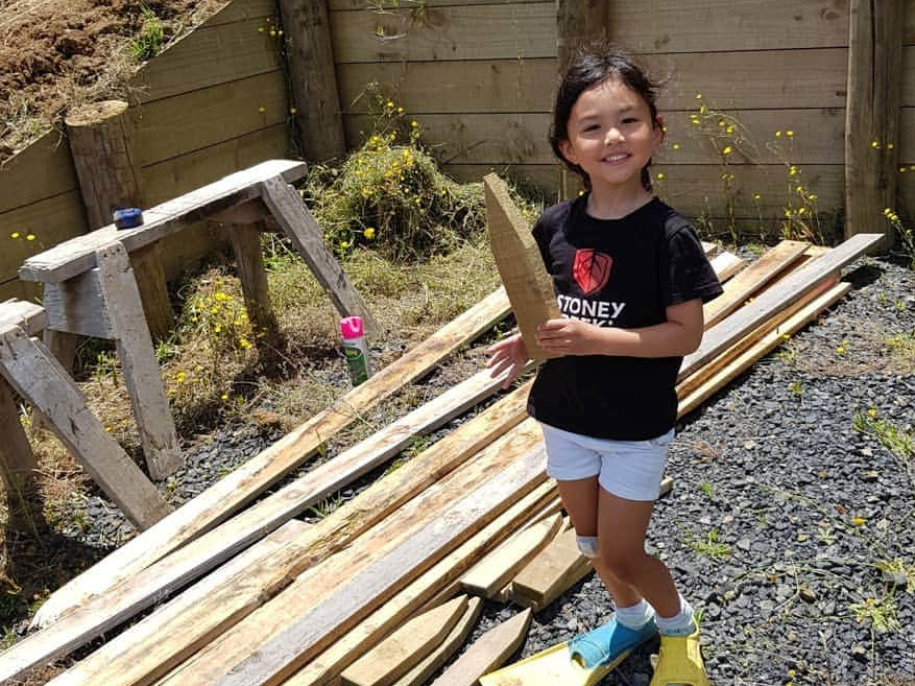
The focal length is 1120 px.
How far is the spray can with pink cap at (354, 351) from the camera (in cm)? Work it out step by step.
Edge pixels: (349, 315), (360, 384)
True size ≈ 33.9 cm
Size in pixels = √((360 - 349)² + (384 - 315)²) = 70 px
Depth = focal length · true size / size in pixels = 1120 · 33.9 / 70 = 542.4 cm
